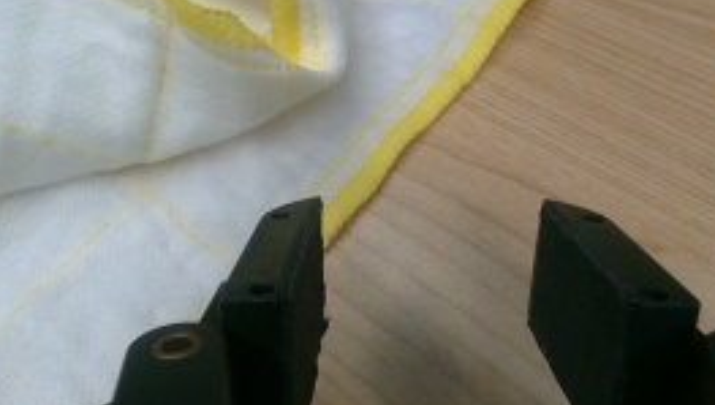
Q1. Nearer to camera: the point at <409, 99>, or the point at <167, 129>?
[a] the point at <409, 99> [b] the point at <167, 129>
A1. [b] the point at <167, 129>

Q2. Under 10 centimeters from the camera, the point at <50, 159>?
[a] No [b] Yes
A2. [a] No

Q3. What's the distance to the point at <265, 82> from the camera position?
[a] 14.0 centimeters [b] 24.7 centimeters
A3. [a] 14.0 centimeters

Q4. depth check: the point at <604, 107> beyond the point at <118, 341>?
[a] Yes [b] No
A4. [a] Yes

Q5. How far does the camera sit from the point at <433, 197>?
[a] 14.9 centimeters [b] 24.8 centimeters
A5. [a] 14.9 centimeters

